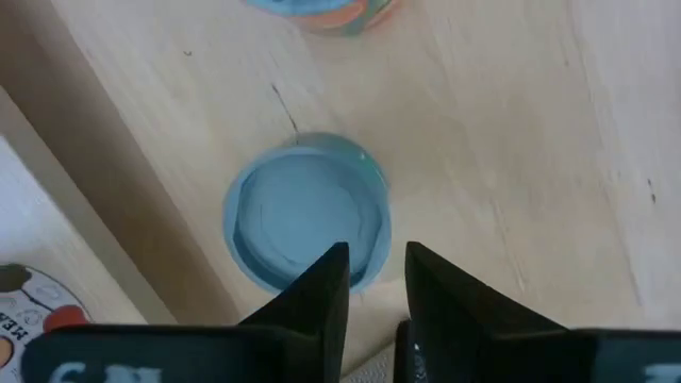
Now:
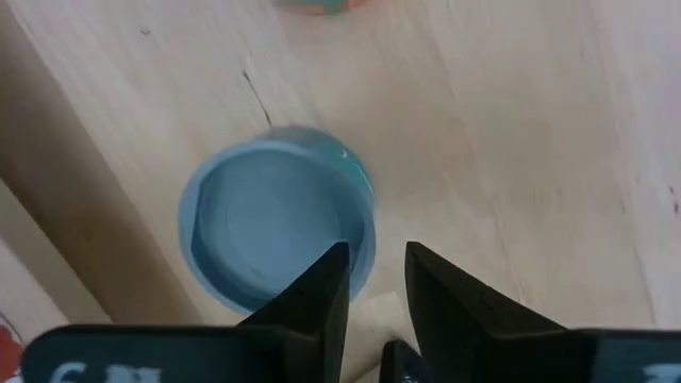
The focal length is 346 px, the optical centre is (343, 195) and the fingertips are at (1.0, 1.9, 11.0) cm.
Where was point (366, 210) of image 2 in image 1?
[381, 203]
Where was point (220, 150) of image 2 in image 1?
[255, 156]
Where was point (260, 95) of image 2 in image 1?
[287, 105]
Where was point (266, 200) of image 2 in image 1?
[296, 197]
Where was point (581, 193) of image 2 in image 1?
[570, 186]
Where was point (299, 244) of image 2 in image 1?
[327, 233]
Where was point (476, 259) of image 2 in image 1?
[478, 244]
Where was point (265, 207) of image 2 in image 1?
[295, 204]
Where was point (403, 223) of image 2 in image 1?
[414, 213]
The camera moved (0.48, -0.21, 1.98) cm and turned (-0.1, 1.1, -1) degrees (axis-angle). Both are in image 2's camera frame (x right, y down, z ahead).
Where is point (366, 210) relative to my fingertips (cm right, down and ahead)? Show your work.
Match in image 1: (381, 203)
Lens distortion: small
Without the rotation = (381, 203) rotated by (0.1, -1.1, 1) degrees = (374, 203)
Disparity in x = 374 − 366 = 8 px, too small to triangulate
Estimated depth ≈ 12.0 cm
Right of the camera = (x − centre x) × depth / focal length = (366 − 343) × 12.0 / 346 = 0.8 cm
Down from the camera = (y − centre y) × depth / focal length = (210 − 195) × 12.0 / 346 = 0.5 cm
Offset = (right, down, depth) − fingertips = (0.8, 0.5, 12.0) − (1.0, 1.9, 11.0) = (-0.2, -1.4, 1.0) cm
Between the fingers? maybe
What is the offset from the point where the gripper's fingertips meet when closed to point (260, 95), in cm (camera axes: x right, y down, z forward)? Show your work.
Match in image 1: (287, 105)
Lens distortion: small
Without the rotation = (287, 105) rotated by (0.1, -1.1, 1) degrees = (282, 103)
Disparity in x = 282 − 260 = 22 px
Pixels from centre = 282 − 343 = -61 px
Depth = (focal length × move right − pixels from centre × move ahead) / disparity = (346 × 0.48 − (-61) × 1.98) / 22 = (166.08 − (-120.78)) / 22 = 286.86 / 22 = 13.0 cm
Right of the camera = (x − centre x) × depth / focal length = (260 − 343) × 13.0 / 346 = -3.1 cm
Down from the camera = (y − centre y) × depth / focal length = (95 − 195) × 13.0 / 346 = -3.8 cm
Offset = (right, down, depth) − fingertips = (-3.1, -3.8, 13.0) − (1.0, 1.9, 11.0) = (-4.1, -5.7, 2.0) cm
Between the fingers? no
